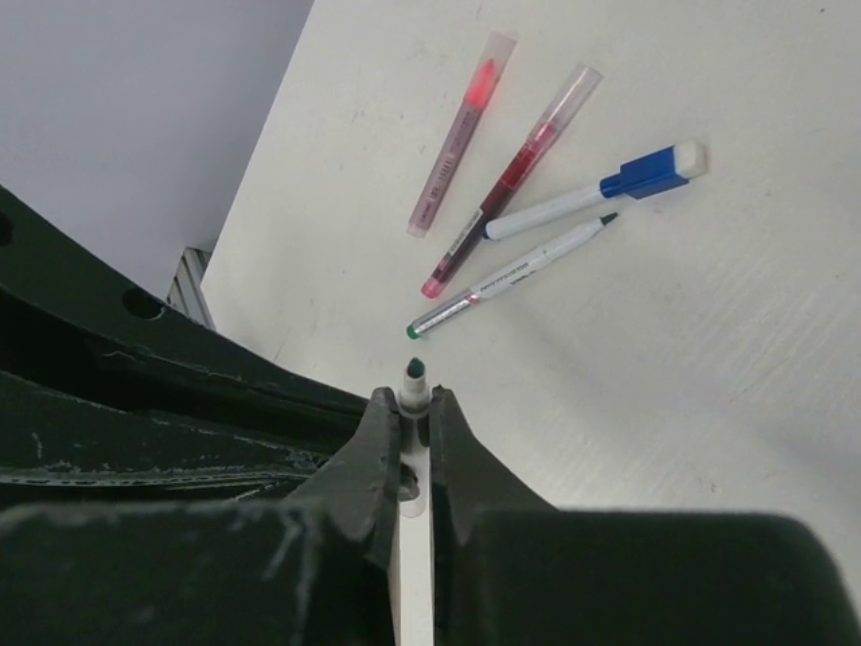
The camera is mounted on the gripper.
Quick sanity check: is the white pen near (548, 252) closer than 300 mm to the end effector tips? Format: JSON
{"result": true}
